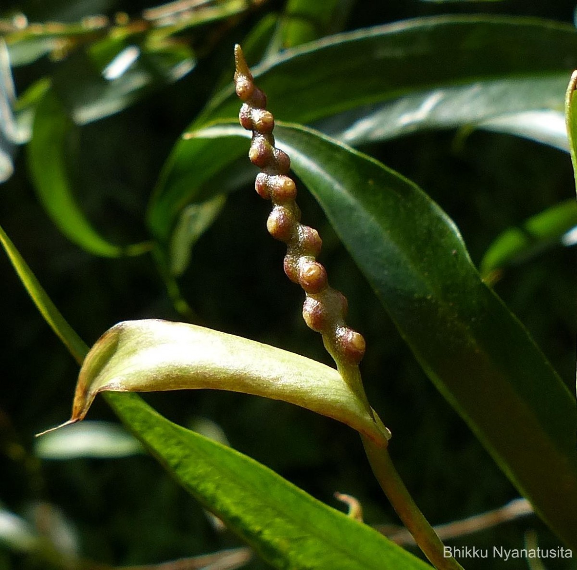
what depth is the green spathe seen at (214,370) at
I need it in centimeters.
approx. 16.4 cm
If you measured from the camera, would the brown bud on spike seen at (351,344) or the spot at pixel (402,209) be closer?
the brown bud on spike seen at (351,344)
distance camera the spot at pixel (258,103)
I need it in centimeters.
approx. 17.2 cm
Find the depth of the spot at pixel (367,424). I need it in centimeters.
approx. 16.6 cm
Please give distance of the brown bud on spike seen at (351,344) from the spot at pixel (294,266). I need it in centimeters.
approx. 1.6 cm
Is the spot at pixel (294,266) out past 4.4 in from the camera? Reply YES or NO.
YES
